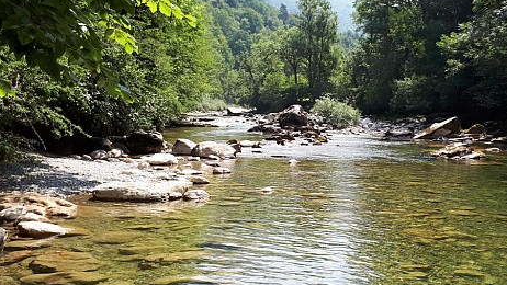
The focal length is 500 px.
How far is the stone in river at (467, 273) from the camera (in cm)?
564.5
